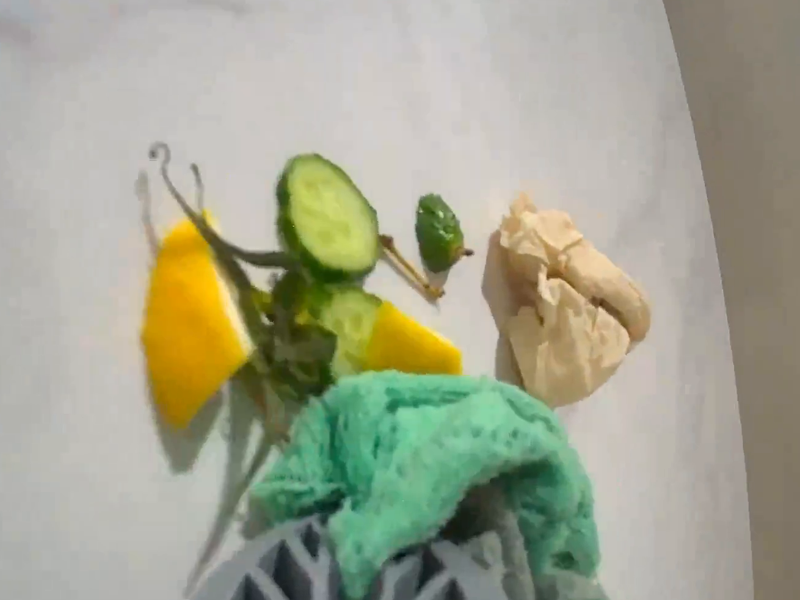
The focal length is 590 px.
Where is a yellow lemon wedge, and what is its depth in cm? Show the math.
Pixel: (196, 342)
Opposite edges: (159, 249), (212, 396)
Apparent span = sqrt((212 - 159)^2 + (396 - 249)^2) = 156 px
Real span: about 2.6 cm
Distance from the camera = focal length * real span / apparent span = 590 * 2.6 / 156 = 9.8 cm
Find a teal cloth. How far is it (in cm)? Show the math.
Pixel: (387, 451)
Opposite edges: (253, 496), (587, 476)
Apparent span = sqrt((587 - 253)^2 + (496 - 476)^2) = 335 px
Real span: about 6.5 cm
Distance from the camera = focal length * real span / apparent span = 590 * 6.5 / 335 = 11.4 cm
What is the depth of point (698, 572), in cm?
40.1
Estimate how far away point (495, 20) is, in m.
0.23
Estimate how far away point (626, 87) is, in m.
0.40
